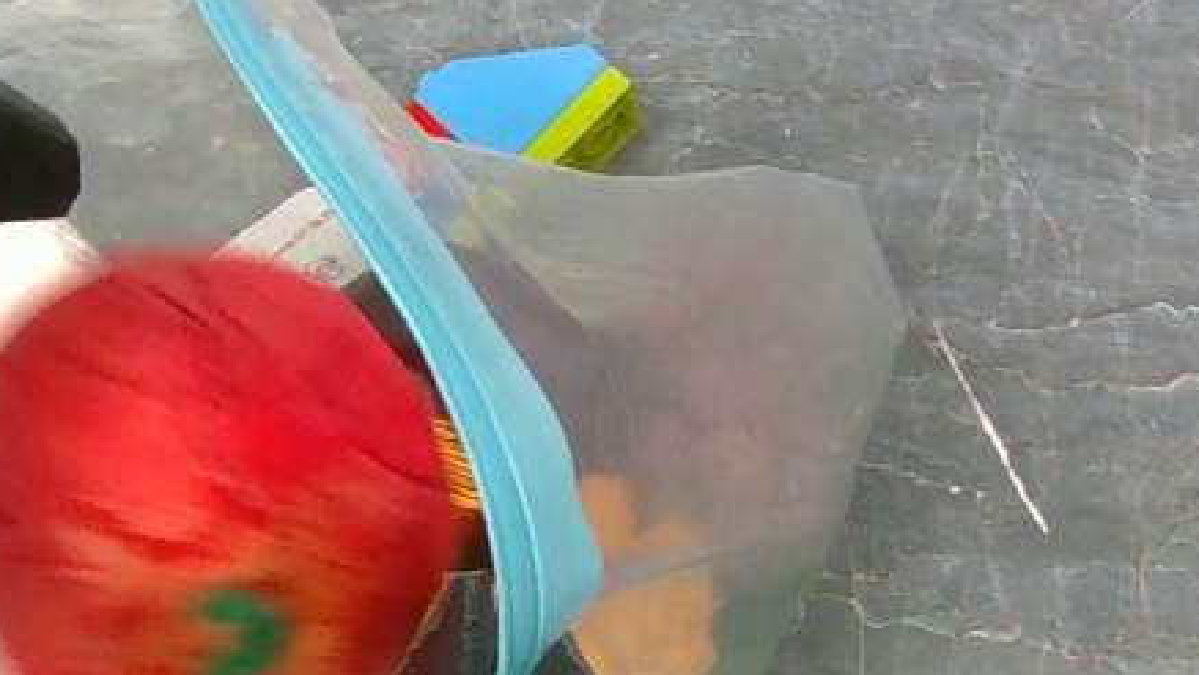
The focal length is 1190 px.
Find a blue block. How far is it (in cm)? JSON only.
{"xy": [495, 100], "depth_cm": 35.9}
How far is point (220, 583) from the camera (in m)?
0.135
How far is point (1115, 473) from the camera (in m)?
0.340
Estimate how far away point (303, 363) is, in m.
0.143
